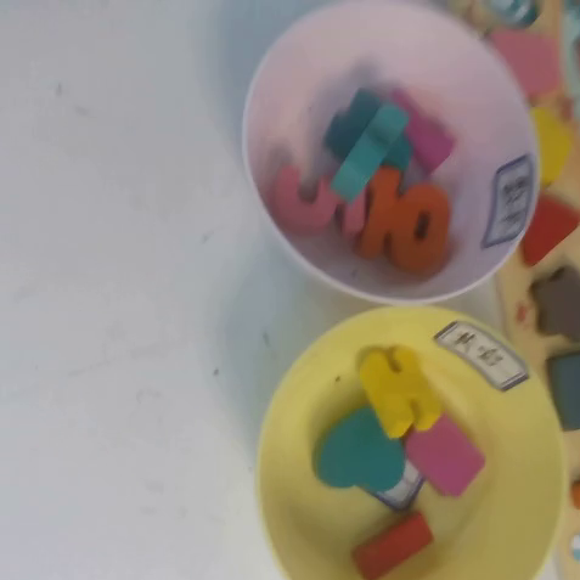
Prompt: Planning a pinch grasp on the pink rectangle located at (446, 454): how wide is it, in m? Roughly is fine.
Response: 0.03 m

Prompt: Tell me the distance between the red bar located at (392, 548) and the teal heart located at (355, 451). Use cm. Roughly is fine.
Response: 4 cm

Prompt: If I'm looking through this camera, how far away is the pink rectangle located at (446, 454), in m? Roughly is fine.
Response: 0.31 m

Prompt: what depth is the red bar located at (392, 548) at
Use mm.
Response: 294 mm

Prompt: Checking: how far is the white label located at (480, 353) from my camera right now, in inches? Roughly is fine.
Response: 12 in

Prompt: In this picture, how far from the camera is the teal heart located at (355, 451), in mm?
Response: 296 mm

